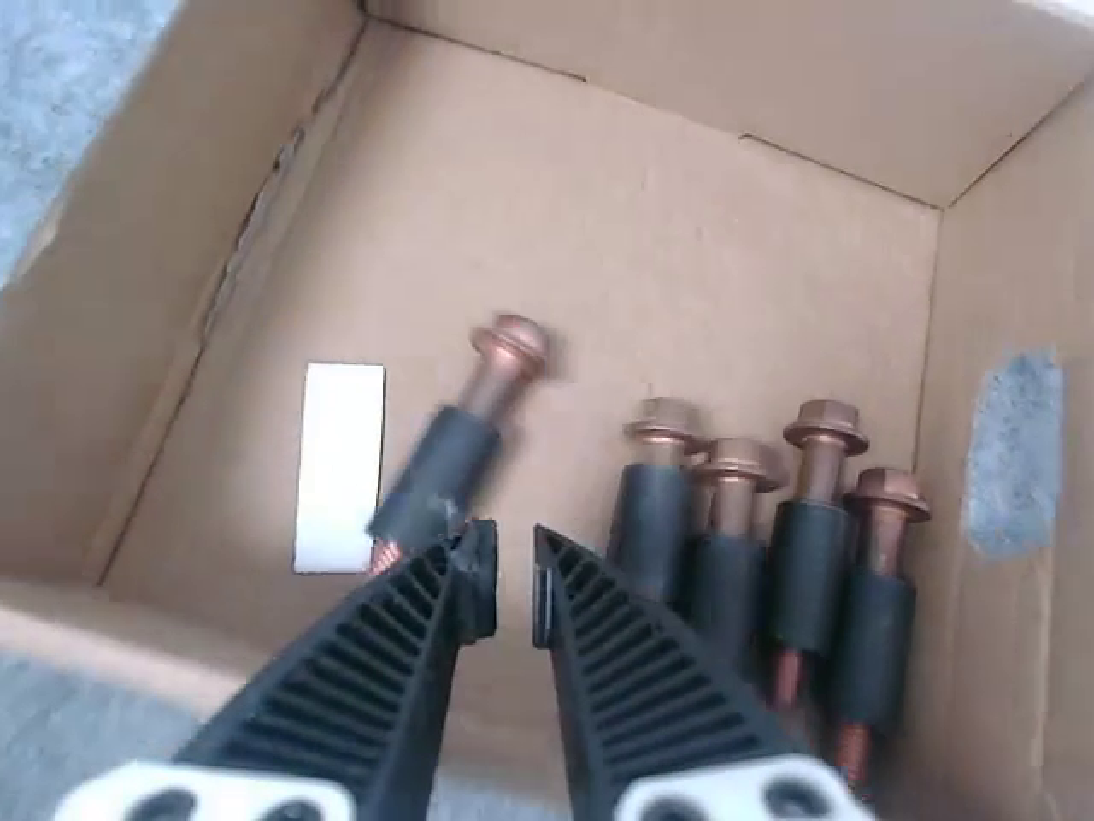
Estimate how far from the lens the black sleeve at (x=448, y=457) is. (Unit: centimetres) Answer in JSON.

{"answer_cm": 17.8}

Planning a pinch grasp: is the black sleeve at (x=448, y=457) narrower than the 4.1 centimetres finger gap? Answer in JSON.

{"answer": true}

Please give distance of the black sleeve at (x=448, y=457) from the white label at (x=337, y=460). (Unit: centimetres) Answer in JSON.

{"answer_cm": 2.8}

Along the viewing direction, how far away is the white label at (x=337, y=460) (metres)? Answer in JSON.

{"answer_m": 0.184}

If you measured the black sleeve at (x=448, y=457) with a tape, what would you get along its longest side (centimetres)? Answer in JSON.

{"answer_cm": 3.4}

